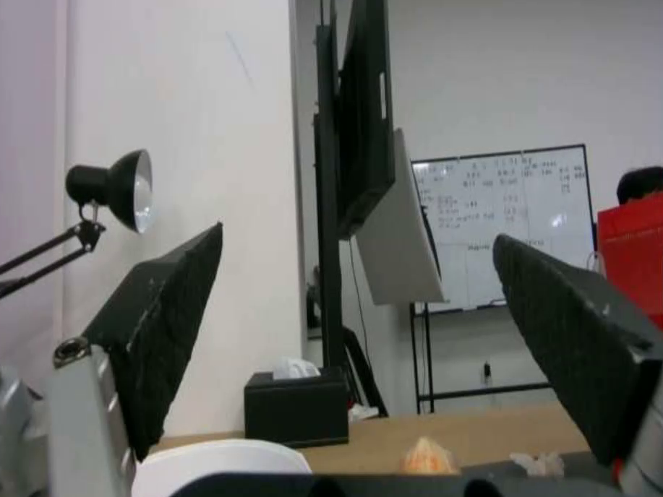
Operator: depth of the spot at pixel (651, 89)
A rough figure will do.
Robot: 119 inches.
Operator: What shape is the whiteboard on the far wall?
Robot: Rectangular
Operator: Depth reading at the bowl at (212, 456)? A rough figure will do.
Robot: 16 inches.
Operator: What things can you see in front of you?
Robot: I can see a desk lamp, a tissue box, a white dish, a shell-like object, a monitor, a whiteboard and something red.
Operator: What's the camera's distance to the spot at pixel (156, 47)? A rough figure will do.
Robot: 33 inches.
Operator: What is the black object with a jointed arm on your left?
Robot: A desk lamp
